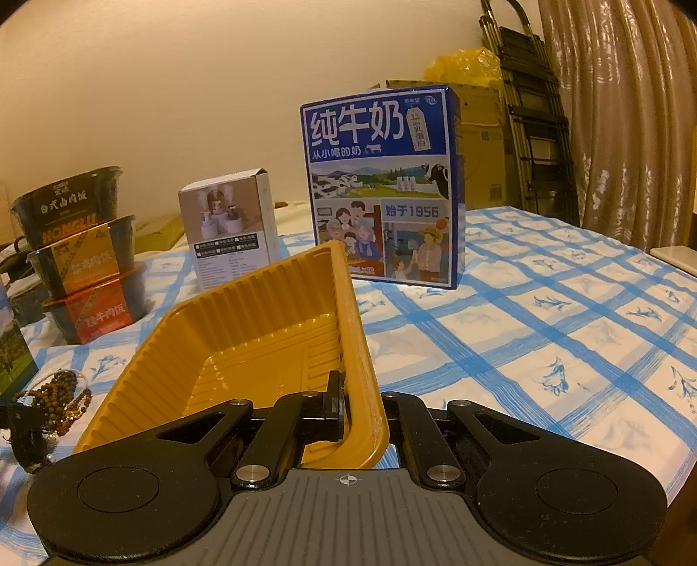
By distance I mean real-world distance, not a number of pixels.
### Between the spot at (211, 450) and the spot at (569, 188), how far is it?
Around 1.951m.

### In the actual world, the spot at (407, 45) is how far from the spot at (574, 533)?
Around 1.630m.

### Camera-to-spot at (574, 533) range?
Around 0.032m.

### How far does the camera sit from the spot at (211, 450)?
Around 0.062m.

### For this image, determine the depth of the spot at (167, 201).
Around 1.122m.

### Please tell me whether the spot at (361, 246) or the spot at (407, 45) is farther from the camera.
The spot at (407, 45).

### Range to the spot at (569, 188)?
Around 1.411m.

